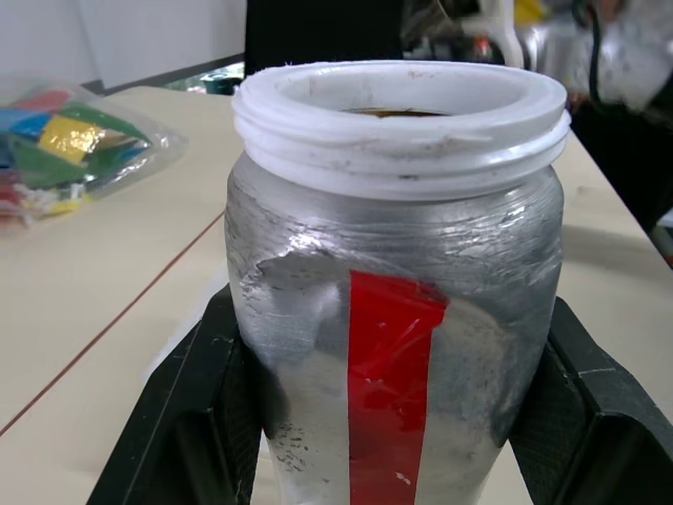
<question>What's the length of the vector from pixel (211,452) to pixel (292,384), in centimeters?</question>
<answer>1.5cm</answer>
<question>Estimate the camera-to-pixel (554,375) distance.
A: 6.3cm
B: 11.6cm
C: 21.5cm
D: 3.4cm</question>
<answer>A</answer>
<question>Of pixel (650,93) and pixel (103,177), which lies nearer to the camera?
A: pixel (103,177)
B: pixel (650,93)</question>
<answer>B</answer>
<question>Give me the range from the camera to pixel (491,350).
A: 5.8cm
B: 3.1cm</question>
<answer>A</answer>
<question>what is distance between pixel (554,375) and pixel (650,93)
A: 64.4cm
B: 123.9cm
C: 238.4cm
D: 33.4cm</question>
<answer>D</answer>
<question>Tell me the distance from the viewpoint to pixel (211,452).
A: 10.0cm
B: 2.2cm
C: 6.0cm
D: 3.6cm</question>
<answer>C</answer>
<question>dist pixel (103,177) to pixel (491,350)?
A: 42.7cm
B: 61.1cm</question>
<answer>A</answer>
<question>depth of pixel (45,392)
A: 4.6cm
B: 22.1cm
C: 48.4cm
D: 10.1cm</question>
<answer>B</answer>
